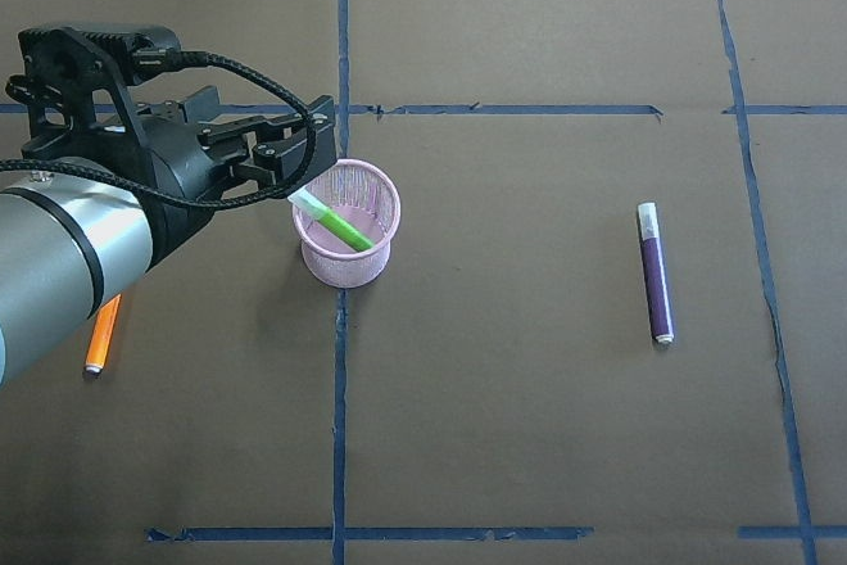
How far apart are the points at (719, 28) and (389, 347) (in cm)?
48.4
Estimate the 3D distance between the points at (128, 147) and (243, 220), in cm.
41.0
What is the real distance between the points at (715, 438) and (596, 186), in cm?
25.2
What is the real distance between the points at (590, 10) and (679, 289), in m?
0.309
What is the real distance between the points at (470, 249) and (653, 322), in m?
0.179
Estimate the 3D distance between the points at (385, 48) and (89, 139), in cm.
51.7
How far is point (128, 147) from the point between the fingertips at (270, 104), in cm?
17.6
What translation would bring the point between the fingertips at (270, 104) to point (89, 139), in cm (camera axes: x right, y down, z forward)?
-7.5, 3.7, -15.5
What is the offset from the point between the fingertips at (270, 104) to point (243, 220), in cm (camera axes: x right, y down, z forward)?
-5.1, 7.9, 24.6
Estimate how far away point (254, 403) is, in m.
0.795
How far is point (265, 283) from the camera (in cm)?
83.2
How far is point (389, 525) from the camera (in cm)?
76.1
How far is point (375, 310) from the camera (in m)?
0.824
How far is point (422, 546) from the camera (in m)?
0.752
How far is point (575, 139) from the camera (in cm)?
89.0
